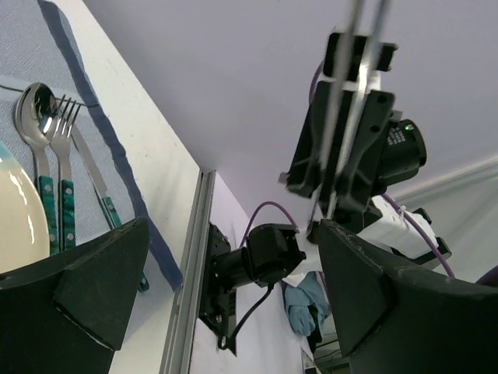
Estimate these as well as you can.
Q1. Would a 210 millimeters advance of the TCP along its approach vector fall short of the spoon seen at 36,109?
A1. No

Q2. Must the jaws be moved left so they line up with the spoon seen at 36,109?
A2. Yes

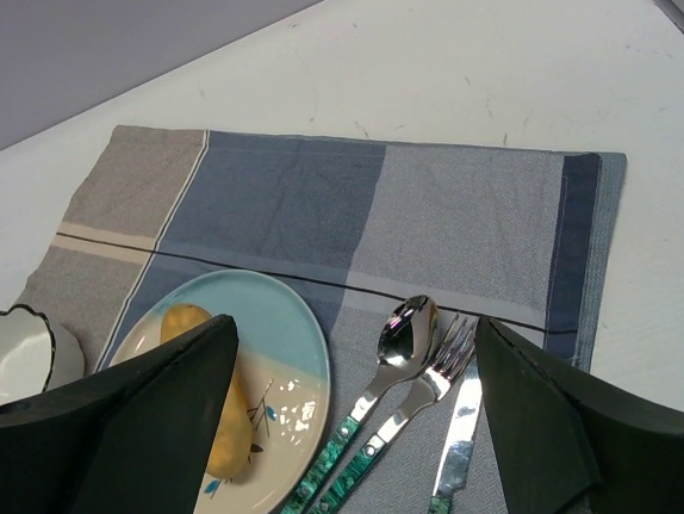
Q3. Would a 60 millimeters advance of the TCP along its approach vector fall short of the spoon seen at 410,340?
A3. Yes

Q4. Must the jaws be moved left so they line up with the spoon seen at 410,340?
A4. No

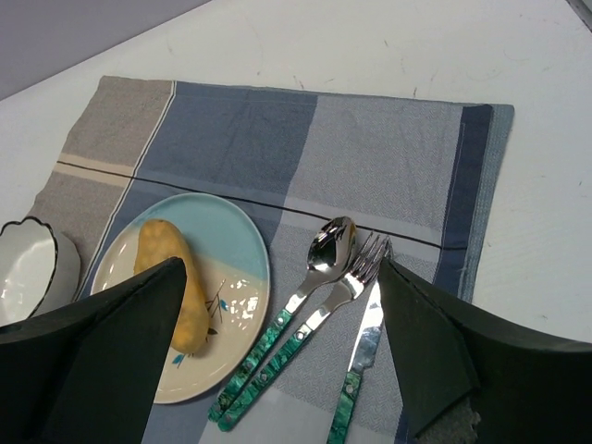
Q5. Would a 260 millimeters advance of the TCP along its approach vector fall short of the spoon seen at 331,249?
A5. No

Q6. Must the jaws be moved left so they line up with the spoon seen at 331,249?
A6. No

